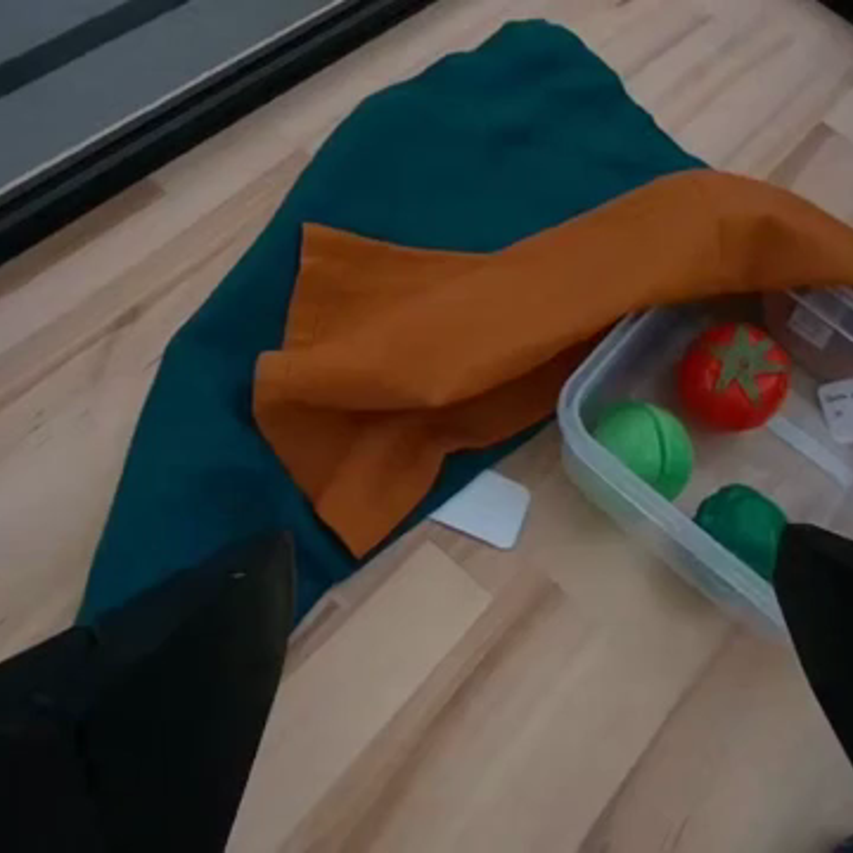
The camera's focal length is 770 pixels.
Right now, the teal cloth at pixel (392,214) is 35.5 centimetres from the gripper tips.
